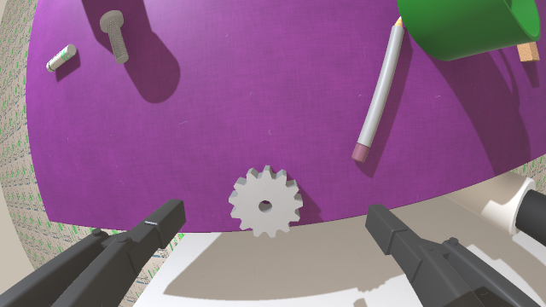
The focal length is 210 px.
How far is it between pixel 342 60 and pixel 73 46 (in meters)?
0.267

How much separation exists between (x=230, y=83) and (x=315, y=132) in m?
0.070

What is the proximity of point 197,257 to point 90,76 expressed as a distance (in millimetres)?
534

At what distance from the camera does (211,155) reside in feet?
0.506

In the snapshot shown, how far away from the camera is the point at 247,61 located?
0.141m

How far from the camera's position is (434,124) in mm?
145

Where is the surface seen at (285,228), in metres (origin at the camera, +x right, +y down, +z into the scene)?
(0.009, 0.054, 0.147)

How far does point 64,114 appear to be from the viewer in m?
0.151

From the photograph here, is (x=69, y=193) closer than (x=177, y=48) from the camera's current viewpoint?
No

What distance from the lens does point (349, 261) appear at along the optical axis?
43.8 centimetres

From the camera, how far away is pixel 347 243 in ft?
1.678

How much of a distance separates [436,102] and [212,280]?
1.749 feet

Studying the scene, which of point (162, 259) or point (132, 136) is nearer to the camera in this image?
point (132, 136)

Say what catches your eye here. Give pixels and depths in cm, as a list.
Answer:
- gear [265, 211]: 14.6 cm
- pen [380, 93]: 13.3 cm
- battery [61, 58]: 12.8 cm
- bolt [114, 34]: 12.2 cm

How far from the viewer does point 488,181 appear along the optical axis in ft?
0.664

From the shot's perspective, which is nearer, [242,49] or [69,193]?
[242,49]

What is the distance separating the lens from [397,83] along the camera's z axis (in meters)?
0.141

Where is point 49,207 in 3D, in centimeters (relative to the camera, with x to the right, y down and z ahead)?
(-32.1, 7.8, 17.5)
